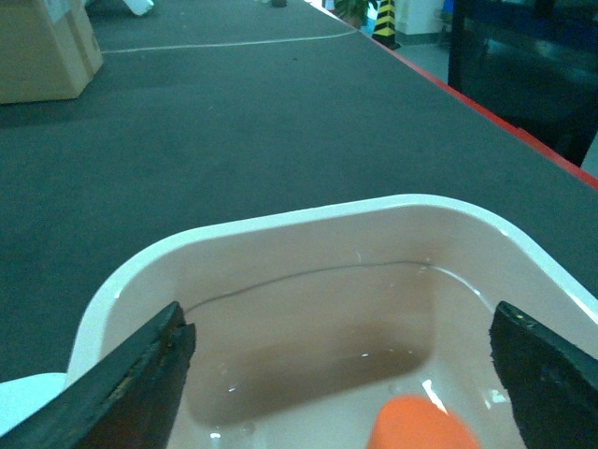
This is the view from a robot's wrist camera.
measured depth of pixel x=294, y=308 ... 26 centimeters
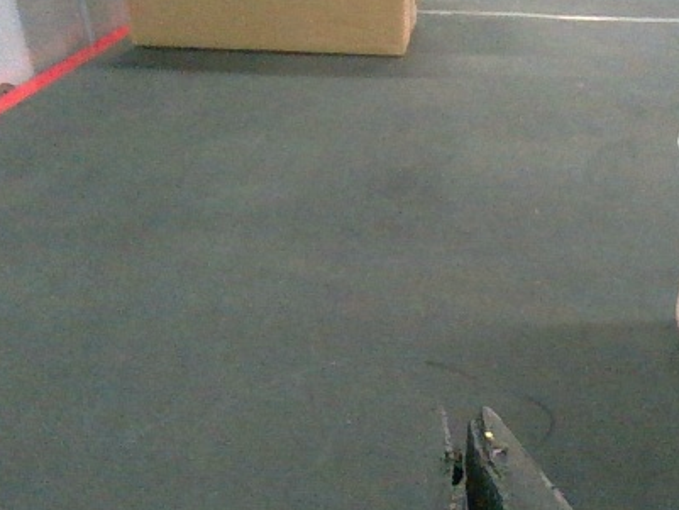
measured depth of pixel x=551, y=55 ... 111 centimeters
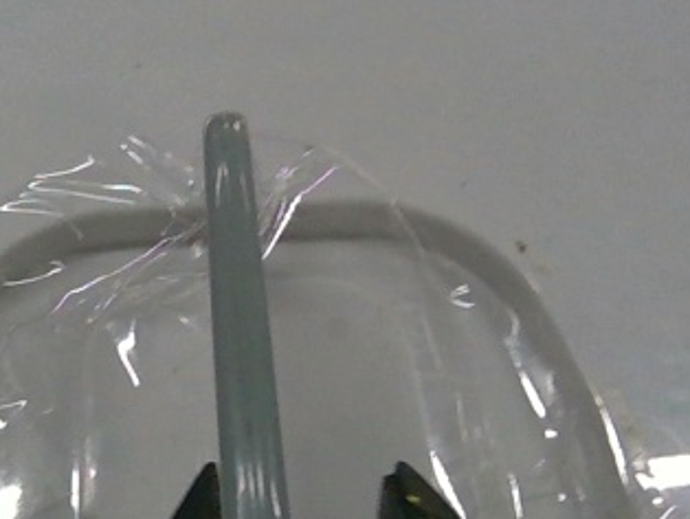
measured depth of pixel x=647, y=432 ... 13 centimeters
